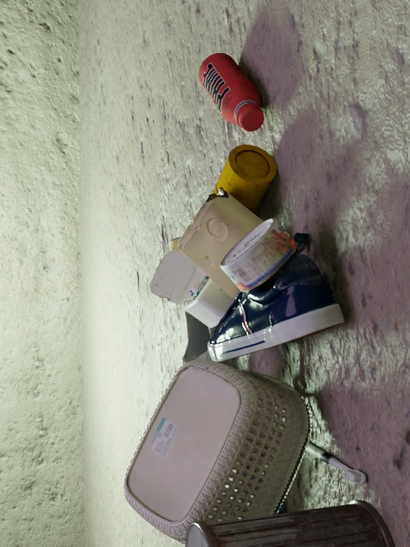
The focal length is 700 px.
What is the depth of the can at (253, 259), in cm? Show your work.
Edges: (231, 280), (286, 231)
Actual size ≈ 8.5 cm
Size in pixels = √((286 − 231)² + (280 − 231)²) = 74 px
Distance = focal length × actual size ÷ size in pixels = 700 × 8.5 ÷ 74 = 80.4 cm
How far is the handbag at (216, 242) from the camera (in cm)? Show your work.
Edges: (250, 210), (205, 274)
Actual size ≈ 10.7 cm
Size in pixels = √((250 − 205)² + (274 − 210)²) = 78 px
Distance = focal length × actual size ÷ size in pixels = 700 × 10.7 ÷ 78 = 96.0 cm
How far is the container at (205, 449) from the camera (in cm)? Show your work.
Edges: (259, 373), (179, 541)
Actual size ≈ 23.6 cm
Size in pixels = √((259 − 179)² + (541 − 373)²) = 186 px
Distance = focal length × actual size ÷ size in pixels = 700 × 23.6 ÷ 186 = 88.8 cm
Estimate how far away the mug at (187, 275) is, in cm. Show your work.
Edges: (179, 237), (179, 304)
Actual size ≈ 11.7 cm
Size in pixels = 304 − 237 = 67 px
Distance = focal length × actual size ÷ size in pixels = 700 × 11.7 ÷ 67 = 122.2 cm
